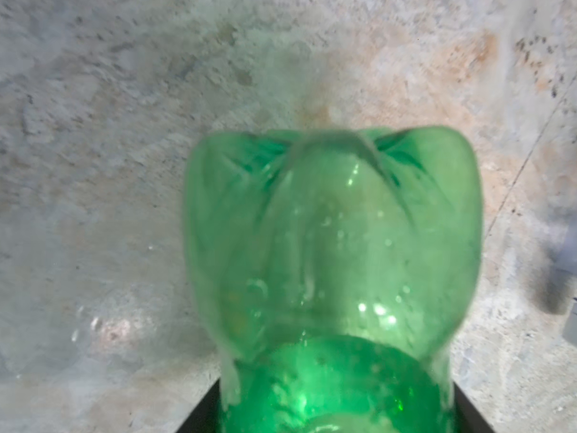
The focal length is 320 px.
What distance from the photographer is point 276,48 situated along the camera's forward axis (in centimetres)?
11.2

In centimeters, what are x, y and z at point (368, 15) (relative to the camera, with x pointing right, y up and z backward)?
(3.0, 7.0, -11.5)

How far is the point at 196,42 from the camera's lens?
0.355 feet

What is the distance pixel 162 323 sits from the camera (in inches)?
4.79

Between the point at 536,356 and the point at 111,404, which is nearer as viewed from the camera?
the point at 111,404

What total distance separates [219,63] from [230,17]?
0.01 meters

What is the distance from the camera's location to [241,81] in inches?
4.41

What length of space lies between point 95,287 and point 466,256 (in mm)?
144

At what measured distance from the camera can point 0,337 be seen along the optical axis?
0.11m

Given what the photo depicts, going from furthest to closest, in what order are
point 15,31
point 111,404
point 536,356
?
point 536,356 → point 111,404 → point 15,31

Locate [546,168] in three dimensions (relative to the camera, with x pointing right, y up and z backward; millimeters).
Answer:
(123, 21, -138)

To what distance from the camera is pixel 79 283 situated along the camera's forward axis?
0.378ft

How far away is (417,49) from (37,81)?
0.13 meters

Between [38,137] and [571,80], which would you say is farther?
[571,80]

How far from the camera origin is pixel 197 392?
128 millimetres

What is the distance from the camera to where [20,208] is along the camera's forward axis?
109 millimetres

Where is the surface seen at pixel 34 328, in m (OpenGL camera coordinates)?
(-0.080, -0.033, -0.115)

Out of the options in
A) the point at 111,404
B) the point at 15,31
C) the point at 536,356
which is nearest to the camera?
the point at 15,31

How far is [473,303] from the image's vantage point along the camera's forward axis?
143mm

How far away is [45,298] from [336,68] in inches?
4.76

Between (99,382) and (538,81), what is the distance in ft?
0.68

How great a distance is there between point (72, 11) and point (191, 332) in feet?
0.34

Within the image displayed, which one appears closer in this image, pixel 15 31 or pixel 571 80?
pixel 15 31
